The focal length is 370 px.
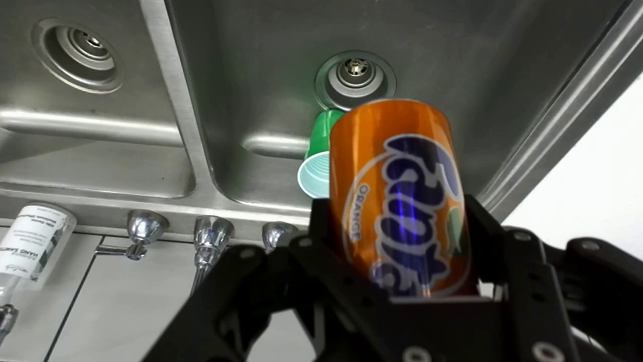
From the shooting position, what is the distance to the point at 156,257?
0.615m

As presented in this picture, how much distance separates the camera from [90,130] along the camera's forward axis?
56.4 centimetres

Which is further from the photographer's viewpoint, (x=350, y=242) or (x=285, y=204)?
(x=285, y=204)

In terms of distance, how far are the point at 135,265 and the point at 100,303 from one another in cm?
7.1

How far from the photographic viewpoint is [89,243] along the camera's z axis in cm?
61.8

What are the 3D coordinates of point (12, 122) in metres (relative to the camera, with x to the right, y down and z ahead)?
(-0.474, -0.082, 0.557)

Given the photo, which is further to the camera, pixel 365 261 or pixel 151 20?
pixel 151 20

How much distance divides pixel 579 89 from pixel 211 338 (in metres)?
0.382

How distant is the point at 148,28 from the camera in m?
0.314

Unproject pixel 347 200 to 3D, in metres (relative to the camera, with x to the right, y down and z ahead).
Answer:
(0.009, 0.009, 0.141)

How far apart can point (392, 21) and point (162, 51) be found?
25.6cm

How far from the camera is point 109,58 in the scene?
53.2 cm

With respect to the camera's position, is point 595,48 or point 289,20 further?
point 289,20

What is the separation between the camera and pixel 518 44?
408mm

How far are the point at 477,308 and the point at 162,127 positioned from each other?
567 millimetres

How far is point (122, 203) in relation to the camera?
0.538 metres

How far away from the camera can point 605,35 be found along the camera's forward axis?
300 mm

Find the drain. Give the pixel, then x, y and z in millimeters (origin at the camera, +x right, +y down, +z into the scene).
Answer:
(355,77), at (45, -147, 544)

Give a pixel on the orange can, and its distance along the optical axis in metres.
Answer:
(397,195), 0.131 metres
